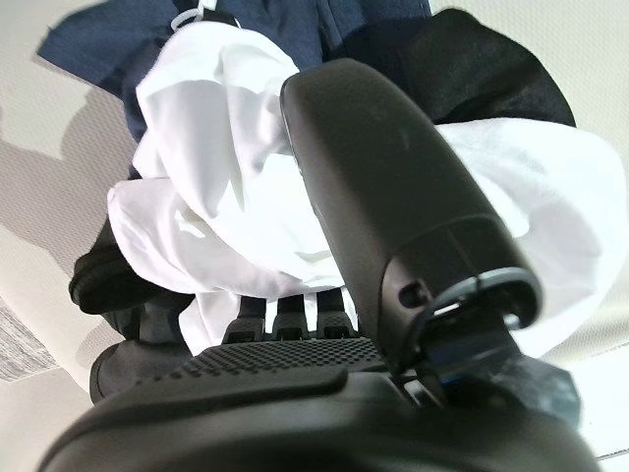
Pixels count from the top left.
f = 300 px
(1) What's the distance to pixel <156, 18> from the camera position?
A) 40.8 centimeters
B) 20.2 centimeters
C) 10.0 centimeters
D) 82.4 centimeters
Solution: B)
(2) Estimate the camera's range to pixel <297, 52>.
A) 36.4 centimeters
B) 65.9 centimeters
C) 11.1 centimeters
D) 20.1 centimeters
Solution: D)
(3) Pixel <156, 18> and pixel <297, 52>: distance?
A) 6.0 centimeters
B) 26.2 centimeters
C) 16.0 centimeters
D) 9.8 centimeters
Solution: D)
